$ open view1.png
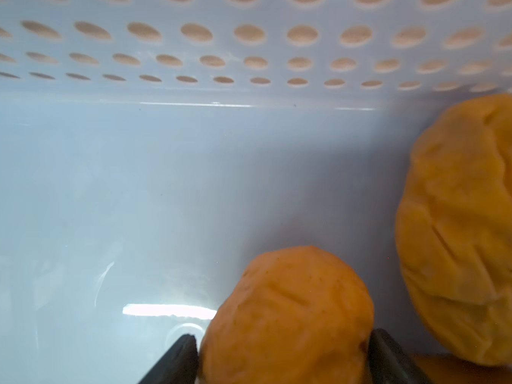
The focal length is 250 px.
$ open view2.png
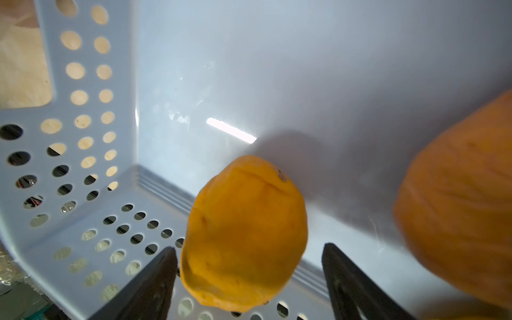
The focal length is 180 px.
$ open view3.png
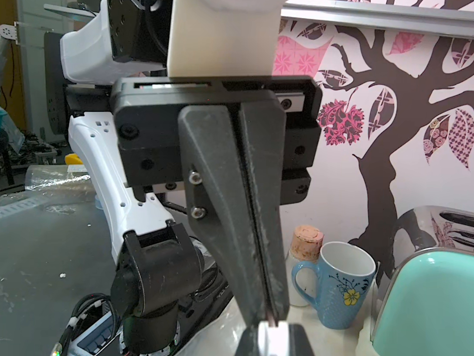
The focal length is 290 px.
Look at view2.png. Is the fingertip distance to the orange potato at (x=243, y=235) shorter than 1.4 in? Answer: Yep.
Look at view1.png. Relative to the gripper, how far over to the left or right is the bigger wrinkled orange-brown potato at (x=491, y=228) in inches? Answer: 2.4 in right.
